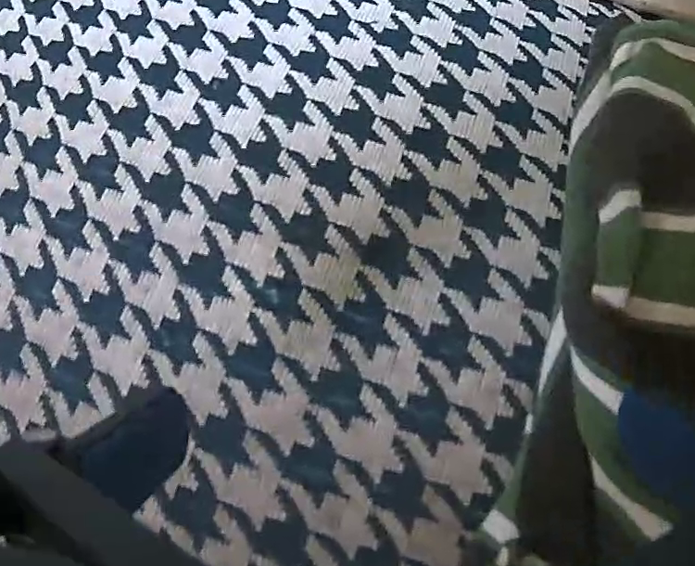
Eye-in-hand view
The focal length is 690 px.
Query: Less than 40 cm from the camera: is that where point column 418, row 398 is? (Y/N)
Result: Y
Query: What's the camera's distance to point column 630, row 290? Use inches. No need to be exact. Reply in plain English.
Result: From where the picture was taken, point column 630, row 290 is about 7 in away.
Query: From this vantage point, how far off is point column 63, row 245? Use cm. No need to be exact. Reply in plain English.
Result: Point column 63, row 245 lies at roughly 21 cm from the camera.
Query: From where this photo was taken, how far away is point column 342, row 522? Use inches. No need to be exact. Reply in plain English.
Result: From the lens, point column 342, row 522 is about 7 in away.
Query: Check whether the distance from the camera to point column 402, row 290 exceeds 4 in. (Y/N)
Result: Y
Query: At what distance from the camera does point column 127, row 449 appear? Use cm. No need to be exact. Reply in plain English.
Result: From the viewpoint of this photo, point column 127, row 449 is 11 cm away.
